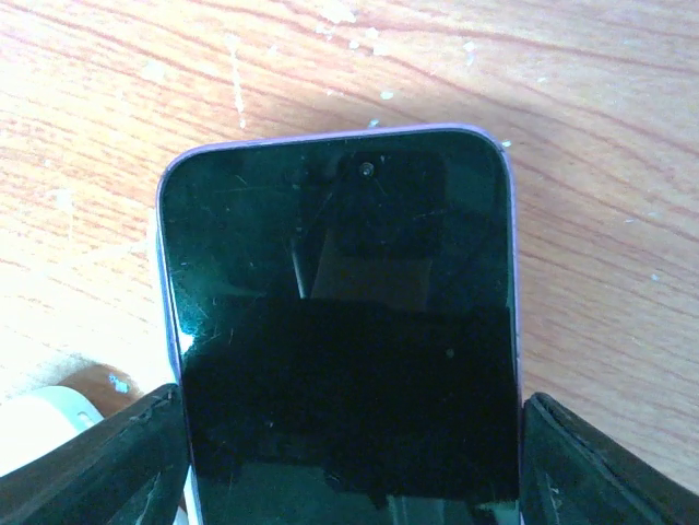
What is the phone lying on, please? On a wood-grained surface.
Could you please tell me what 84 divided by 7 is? It is 12.
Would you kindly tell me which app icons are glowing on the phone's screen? There are no glowing app icons, as the phone's screen appears to be dark and switched off.
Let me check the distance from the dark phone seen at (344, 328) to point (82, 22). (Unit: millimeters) Taking depth into account, the dark phone seen at (344, 328) and point (82, 22) are 123 mm apart.
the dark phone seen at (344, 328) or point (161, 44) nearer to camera The dark phone seen at (344, 328) and point (161, 44) differ in depth, and the closer of them is the dark phone seen at (344, 328).
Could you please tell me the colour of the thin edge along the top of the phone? The thin edge along the top of the phone is light purple.
